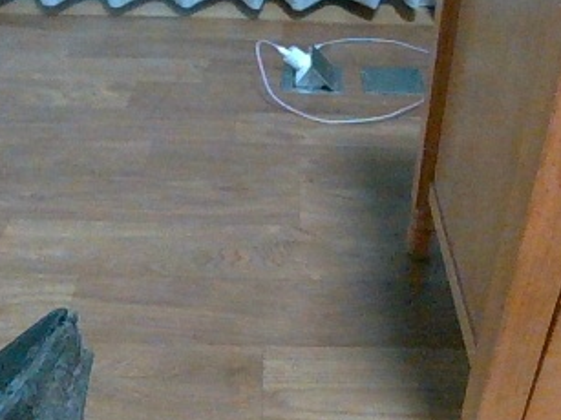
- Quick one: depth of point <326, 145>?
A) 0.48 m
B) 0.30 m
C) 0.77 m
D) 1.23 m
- D
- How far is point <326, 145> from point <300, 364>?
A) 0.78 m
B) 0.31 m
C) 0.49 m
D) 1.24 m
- C
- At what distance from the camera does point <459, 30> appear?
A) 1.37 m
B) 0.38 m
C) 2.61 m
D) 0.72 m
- D
